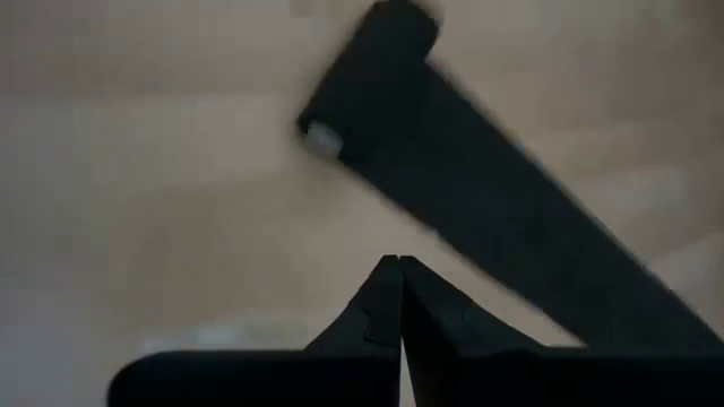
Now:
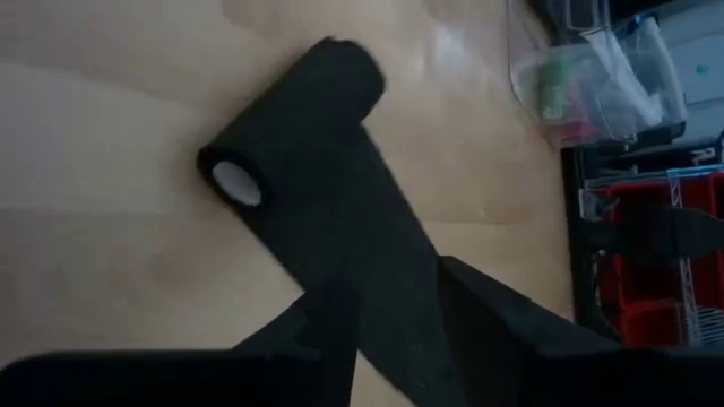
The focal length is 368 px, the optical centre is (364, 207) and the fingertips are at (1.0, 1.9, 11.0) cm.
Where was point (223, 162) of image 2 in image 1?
[312, 124]
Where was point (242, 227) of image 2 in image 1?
[343, 170]
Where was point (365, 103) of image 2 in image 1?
[424, 44]
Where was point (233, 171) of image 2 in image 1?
[322, 129]
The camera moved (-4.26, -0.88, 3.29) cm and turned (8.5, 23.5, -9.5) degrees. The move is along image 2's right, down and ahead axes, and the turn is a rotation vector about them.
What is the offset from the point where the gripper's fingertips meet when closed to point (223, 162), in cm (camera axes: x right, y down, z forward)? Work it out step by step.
In image 1: (312, 124)
Lens distortion: small
Without the rotation = (312, 124) rotated by (-8.5, -23.5, 9.5) degrees = (155, 150)
Parallax in x = 155 - 223 = -68 px
Pixels from centre = 155 - 364 = -209 px
Depth = (focal length * move right - pixels from centre * move ahead) / parallax = (368 * (-4.26) - (-209) * 3.29) / (-68) = (-1567.68 - (-687.61)) / (-68) = -880.07 / (-68) = 12.9 cm
Right of the camera = (x - centre x) * depth / focal length = (223 - 364) * 12.9 / 368 = -4.9 cm
Down from the camera = (y - centre y) * depth / focal length = (162 - 207) * 12.9 / 368 = -1.6 cm
Offset = (right, down, depth) - fingertips = (-4.9, -1.6, 12.9) - (1.0, 1.9, 11.0) = (-5.9, -3.5, 1.9) cm
Between the fingers? no
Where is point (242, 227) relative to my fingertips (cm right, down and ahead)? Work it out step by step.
In image 1: (343, 170)
Lens distortion: small
Without the rotation = (343, 170) rotated by (-8.5, -23.5, 9.5) degrees = (182, 207)
Parallax in x = 182 - 242 = -60 px
Pixels from centre = 182 - 364 = -182 px
Depth = (focal length * move right - pixels from centre * move ahead) / parallax = (368 * (-4.26) - (-182) * 3.29) / (-60) = (-1567.68 - (-598.78)) / (-60) = -968.9 / (-60) = 16.1 cm
Right of the camera = (x - centre x) * depth / focal length = (242 - 364) * 16.1 / 368 = -5.3 cm
Down from the camera = (y - centre y) * depth / focal length = (227 - 207) * 16.1 / 368 = 0.9 cm
Offset = (right, down, depth) - fingertips = (-5.3, 0.9, 16.1) - (1.0, 1.9, 11.0) = (-6.3, -1.0, 5.1) cm
Between the fingers? no
